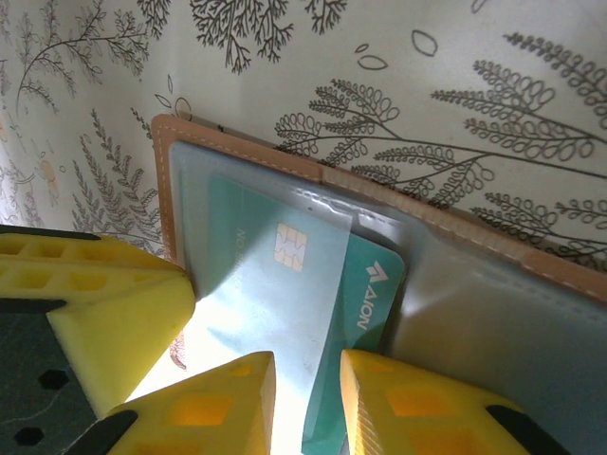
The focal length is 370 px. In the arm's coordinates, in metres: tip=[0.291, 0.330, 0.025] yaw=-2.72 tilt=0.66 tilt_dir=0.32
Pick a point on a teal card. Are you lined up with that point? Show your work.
Teal card: at (275, 284)
Spot straight below the gripper: (322, 357)
Offset right in the image ≈ -0.015 m
Offset up in the image ≈ 0.018 m
Image right, in the arm's axes = (cos(yaw), sin(yaw)) = (cos(-2.72), sin(-2.72)) = (-0.912, -0.409)
Image up, in the arm's axes = (-sin(yaw), cos(yaw)) = (0.409, -0.912)
Move = offset right * image right + offset up * image up = -0.015 * (-0.912, -0.409) + 0.018 * (0.409, -0.912) = (0.021, -0.010) m
Goal = tip + move = (0.291, 0.330) + (0.021, -0.010) = (0.312, 0.320) m
Distance to move = sqrt(0.021^2 + (-0.010)^2) = 0.023 m
Lined up (within 0.02 m)? 0.023 >= 0.02, so no
